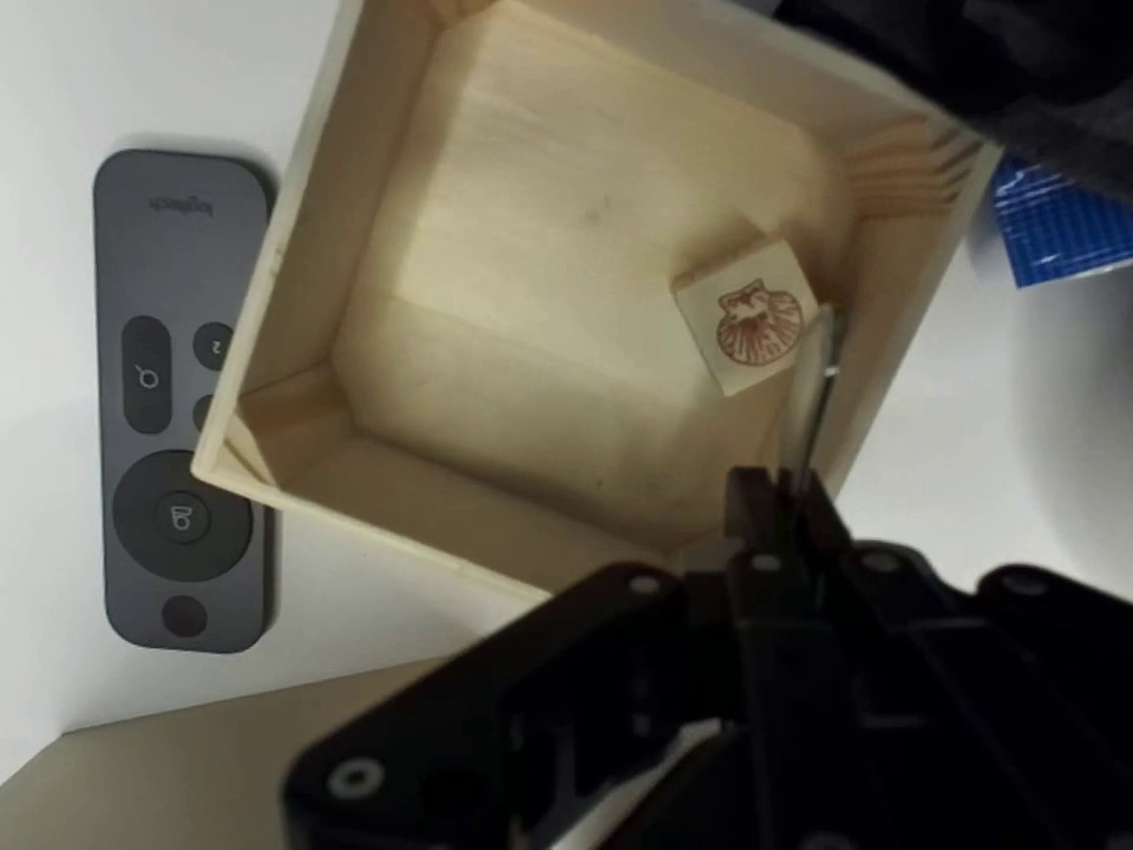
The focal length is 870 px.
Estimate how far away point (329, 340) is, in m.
0.23
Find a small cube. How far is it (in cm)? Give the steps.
Pixel: (752, 325)
Edge pixels: (694, 341), (810, 285)
Span in the image = sqrt((810 - 694)^2 + (341 - 285)^2) = 129 px
True span ≈ 3.0 cm
Depth = focal length * true span / span in the image = 870 * 3.0 / 129 = 20.2 cm
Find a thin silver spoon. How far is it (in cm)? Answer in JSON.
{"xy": [811, 403], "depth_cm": 15.7}
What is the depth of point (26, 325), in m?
0.24
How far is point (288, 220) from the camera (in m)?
0.17
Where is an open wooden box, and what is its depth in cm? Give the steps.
Pixel: (382, 527)
Edge pixels: (285, 173), (883, 400)
Span in the image = sqrt((883 - 285)^2 + (400 - 173)^2) = 640 px
True span ≈ 13.6 cm
Depth = focal length * true span / span in the image = 870 * 13.6 / 640 = 18.5 cm
